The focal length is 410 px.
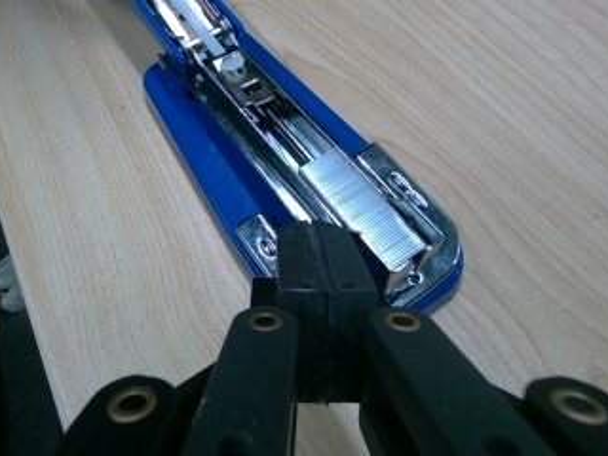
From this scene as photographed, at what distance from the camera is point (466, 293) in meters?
0.13

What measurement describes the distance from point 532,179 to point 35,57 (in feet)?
0.69

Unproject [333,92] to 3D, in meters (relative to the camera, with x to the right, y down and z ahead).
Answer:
(0.011, -0.054, 0.164)

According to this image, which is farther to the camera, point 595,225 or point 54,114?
point 54,114

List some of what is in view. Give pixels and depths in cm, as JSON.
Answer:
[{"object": "magazine", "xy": [253, 105], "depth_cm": 12.2}]

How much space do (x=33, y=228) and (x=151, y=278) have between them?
0.05 m

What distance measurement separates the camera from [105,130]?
0.16 meters

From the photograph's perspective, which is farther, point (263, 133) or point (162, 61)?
point (162, 61)

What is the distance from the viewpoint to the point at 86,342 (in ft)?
0.40

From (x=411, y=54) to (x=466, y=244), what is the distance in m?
0.09

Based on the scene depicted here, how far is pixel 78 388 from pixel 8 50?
162 mm

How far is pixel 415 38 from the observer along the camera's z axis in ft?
0.58

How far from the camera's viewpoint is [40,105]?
16.5 cm

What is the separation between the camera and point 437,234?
0.12 meters

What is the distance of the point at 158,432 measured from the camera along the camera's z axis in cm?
4.9

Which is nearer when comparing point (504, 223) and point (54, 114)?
point (504, 223)

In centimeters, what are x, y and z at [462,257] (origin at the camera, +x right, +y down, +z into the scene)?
(4.6, 0.9, 12.4)

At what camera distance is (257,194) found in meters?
0.13
